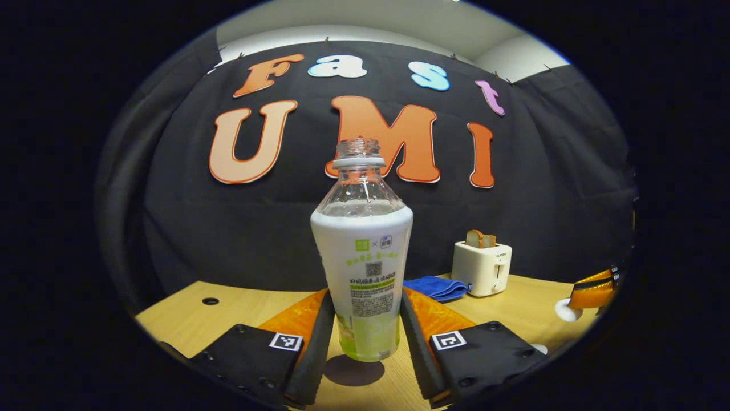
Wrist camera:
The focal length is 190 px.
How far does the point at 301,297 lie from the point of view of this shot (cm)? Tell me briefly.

The camera is separated from the point at 301,297 by 46.5 cm.

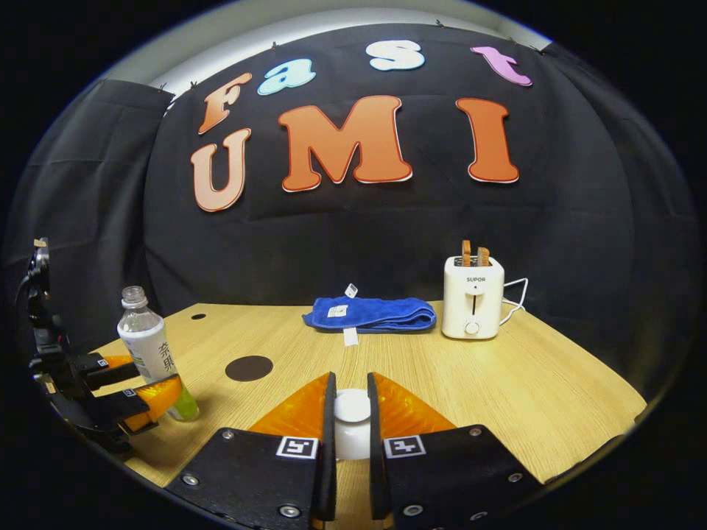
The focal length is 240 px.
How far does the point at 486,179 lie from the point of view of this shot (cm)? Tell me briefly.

The camera is separated from the point at 486,179 by 48.3 cm.

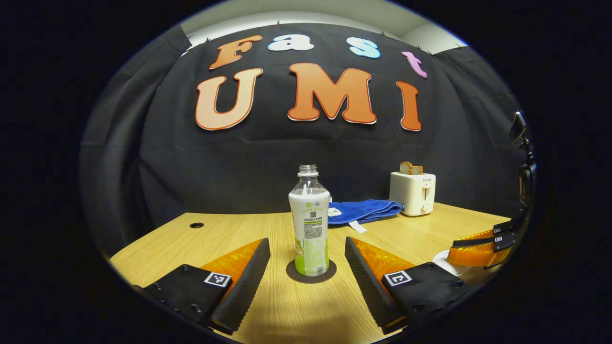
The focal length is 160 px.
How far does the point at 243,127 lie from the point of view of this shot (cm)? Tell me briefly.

The camera is separated from the point at 243,127 by 50.9 cm.

